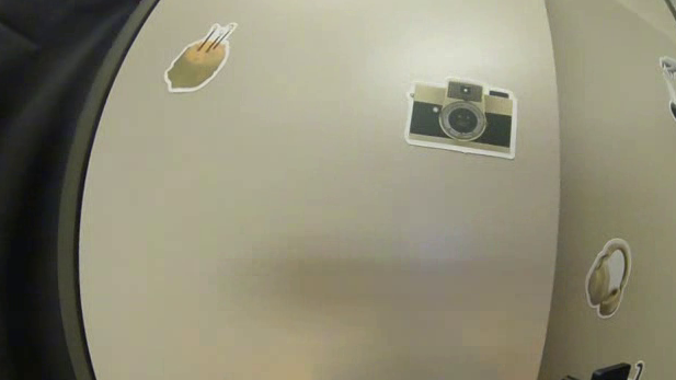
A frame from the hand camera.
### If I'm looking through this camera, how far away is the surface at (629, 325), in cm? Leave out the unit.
15.2

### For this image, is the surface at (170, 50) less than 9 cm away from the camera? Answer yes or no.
No

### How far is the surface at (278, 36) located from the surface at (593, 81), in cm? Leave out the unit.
19.9

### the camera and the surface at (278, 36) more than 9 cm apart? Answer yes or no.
Yes

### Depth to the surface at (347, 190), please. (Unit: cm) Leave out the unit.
14.8

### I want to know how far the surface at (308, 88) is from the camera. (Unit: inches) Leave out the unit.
6.2

